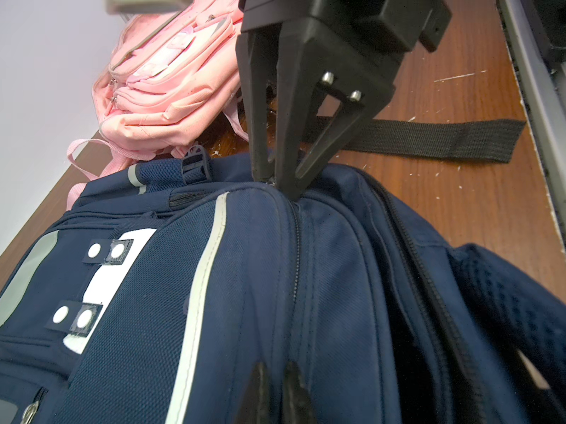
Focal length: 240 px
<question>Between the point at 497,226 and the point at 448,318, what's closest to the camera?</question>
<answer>the point at 448,318</answer>
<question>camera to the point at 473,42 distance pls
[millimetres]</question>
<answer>approximately 236 mm</answer>
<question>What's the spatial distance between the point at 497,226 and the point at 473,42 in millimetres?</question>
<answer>approximately 186 mm</answer>
